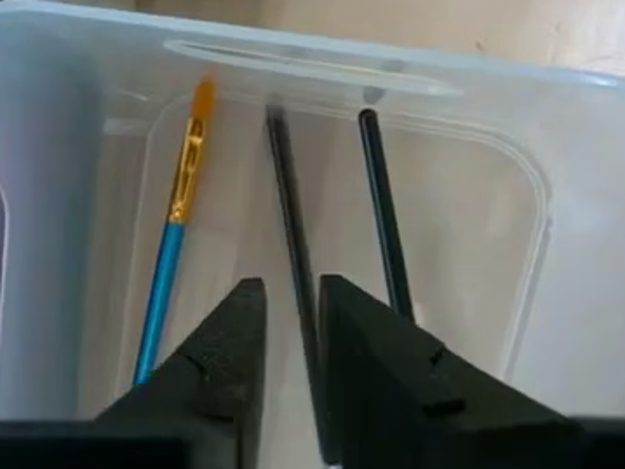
If a cover slid in from the right edge of the image, would the thin black brush at pixel column 288, row 201 be hidden after or before the blue brush at pixel column 173, row 255?
[A] before
[B] after
A

If the blue brush at pixel column 173, row 255 and the thin black brush at pixel column 288, row 201 swapped places, would the blue brush at pixel column 173, row 255 end up farther right in the picture?
[A] yes
[B] no
A

